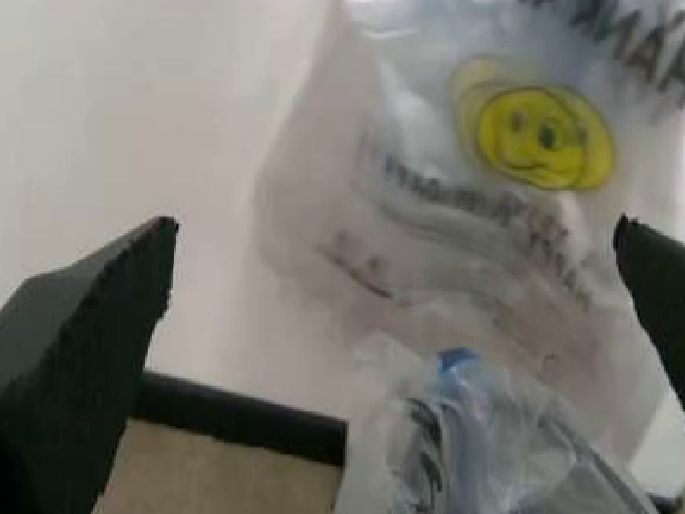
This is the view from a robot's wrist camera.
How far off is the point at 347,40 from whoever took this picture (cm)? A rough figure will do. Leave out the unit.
39
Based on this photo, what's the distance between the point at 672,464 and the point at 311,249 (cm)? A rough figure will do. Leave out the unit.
61
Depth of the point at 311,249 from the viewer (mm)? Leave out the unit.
447
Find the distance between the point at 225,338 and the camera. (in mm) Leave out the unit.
547
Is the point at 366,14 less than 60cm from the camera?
Yes
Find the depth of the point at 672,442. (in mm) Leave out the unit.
735
